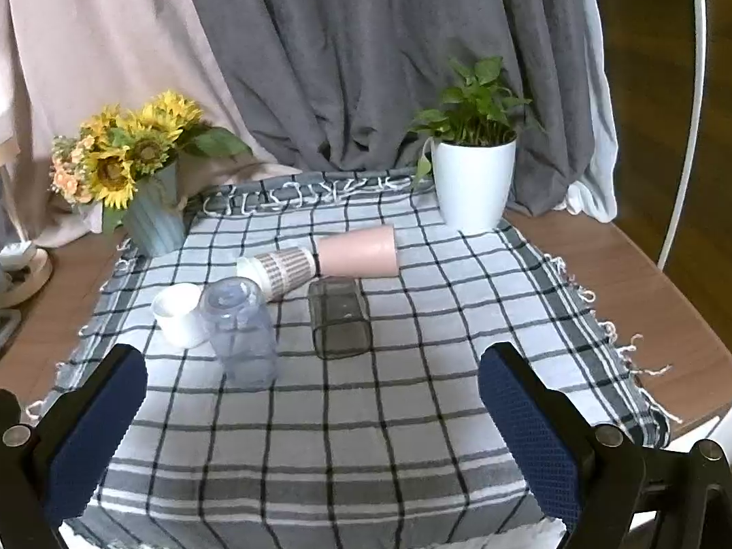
If you cropped inward from the right edge of this photo, which would be cut off first, the pink cup seen at x=360, y=253 or the white cup seen at x=175, y=308?
The pink cup

To reach the white cup seen at x=175, y=308 starting at the pink cup seen at x=360, y=253, which would be the wrong way to move in the image, right or left?
Right

